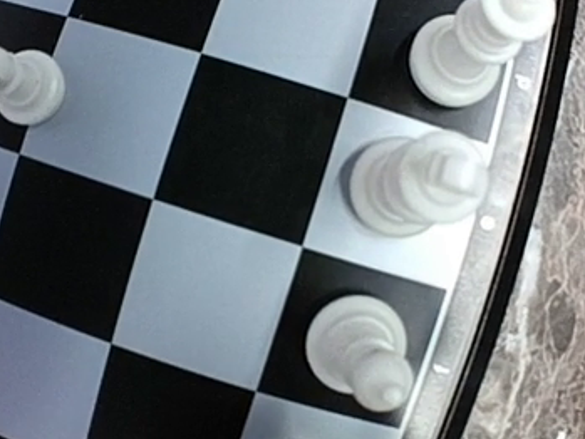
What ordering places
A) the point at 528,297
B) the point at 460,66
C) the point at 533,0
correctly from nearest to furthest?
the point at 533,0, the point at 460,66, the point at 528,297

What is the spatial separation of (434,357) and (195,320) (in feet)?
0.165

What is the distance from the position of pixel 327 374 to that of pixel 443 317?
27 millimetres

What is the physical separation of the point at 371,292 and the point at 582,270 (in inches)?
2.41

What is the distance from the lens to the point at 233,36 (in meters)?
0.114

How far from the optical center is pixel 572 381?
13.5 centimetres

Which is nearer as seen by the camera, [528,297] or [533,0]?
[533,0]

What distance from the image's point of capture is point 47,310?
0.374 feet

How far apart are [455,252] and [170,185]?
0.060m

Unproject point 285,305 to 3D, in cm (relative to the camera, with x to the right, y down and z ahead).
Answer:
(-0.1, 1.7, 11.5)

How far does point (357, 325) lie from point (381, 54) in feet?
0.181

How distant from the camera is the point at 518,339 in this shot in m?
0.135

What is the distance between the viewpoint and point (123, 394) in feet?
0.377

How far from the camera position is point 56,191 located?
0.114m

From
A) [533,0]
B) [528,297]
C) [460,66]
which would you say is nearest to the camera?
[533,0]

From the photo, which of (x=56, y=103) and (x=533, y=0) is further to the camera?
(x=56, y=103)

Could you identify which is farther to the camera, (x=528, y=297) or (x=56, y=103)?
(x=528, y=297)

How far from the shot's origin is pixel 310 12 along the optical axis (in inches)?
4.52

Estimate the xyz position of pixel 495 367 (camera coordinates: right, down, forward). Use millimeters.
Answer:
(50, 37, 134)

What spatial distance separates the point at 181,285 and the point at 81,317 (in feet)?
0.075

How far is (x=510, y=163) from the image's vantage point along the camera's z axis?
0.383ft

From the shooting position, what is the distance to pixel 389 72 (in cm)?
11.6

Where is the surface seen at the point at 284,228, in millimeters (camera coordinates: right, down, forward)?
(-2, 2, 115)
